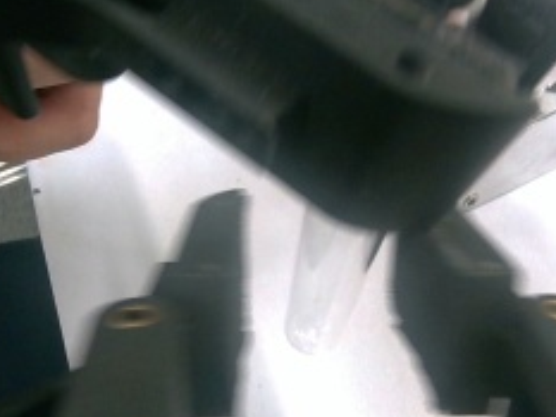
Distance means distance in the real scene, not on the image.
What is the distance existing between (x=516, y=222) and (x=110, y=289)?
18.7 centimetres

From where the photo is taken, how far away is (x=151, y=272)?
23.8cm

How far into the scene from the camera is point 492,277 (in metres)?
0.070

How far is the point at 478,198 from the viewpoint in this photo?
234 millimetres

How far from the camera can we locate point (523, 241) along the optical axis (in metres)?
0.226

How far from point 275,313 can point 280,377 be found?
28mm

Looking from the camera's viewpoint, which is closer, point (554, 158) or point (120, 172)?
point (554, 158)

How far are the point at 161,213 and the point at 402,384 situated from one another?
0.460 feet

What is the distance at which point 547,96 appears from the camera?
0.206m

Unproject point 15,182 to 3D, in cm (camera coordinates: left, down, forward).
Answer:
(61.6, -6.1, 122.7)

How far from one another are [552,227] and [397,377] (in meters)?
0.101

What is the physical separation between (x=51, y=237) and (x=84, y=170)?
44 millimetres

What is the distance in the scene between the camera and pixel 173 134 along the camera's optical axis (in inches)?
11.54

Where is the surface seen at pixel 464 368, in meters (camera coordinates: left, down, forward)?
(-0.026, 0.023, 0.072)

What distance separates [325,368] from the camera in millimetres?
201

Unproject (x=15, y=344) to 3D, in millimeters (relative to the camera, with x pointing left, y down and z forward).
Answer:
(136, 71, 266)

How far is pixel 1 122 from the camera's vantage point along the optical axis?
13.4 centimetres

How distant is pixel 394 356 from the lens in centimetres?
20.1

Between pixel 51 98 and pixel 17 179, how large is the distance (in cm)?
123.1
